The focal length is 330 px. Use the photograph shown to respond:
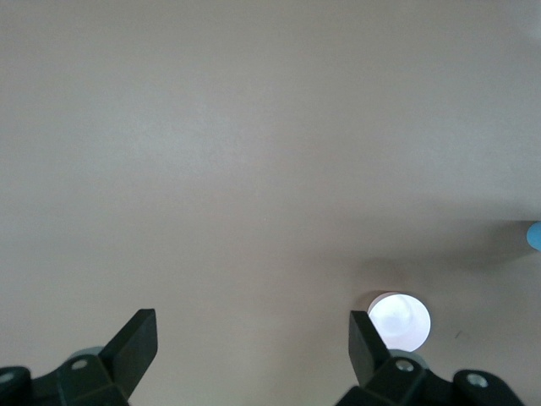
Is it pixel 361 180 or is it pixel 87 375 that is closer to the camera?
pixel 87 375

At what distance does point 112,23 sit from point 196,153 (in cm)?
29.5

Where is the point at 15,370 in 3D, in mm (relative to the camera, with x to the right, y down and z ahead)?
(-81, 51, 102)

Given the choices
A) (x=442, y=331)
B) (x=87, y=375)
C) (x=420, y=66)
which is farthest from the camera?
(x=442, y=331)

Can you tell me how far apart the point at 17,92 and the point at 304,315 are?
724mm

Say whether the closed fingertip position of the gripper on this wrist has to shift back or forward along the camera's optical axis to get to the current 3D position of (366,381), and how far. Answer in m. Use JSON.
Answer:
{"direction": "back", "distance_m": 0.074}

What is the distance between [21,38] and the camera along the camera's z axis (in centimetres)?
63.2

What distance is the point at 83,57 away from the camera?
0.63 metres

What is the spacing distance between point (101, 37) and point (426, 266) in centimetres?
77.1

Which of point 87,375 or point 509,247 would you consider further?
point 509,247

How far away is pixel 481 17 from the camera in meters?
0.59

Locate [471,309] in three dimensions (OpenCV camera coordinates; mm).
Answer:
(394, 205, 646)

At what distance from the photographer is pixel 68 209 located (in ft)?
2.18

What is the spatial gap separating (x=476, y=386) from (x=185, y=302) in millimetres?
643

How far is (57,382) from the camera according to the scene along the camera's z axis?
102 millimetres

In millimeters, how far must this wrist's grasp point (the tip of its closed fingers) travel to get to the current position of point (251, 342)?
556

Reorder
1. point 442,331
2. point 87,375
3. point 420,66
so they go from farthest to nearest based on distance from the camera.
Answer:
point 442,331 > point 420,66 > point 87,375

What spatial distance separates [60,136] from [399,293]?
2.437 feet

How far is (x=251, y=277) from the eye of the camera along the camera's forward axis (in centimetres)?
66.0

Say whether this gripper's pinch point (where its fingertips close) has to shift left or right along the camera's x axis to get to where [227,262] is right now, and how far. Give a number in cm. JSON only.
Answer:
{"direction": "left", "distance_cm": 8.1}

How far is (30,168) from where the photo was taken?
65.9cm

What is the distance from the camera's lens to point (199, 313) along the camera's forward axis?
2.207 ft

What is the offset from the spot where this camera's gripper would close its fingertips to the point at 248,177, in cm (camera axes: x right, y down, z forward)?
(-3.8, -12.0, 47.5)

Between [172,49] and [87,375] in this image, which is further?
[172,49]

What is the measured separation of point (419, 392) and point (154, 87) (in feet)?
2.18

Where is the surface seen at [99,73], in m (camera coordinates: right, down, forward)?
(-0.338, -0.260, 0.632)

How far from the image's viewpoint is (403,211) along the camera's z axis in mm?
631
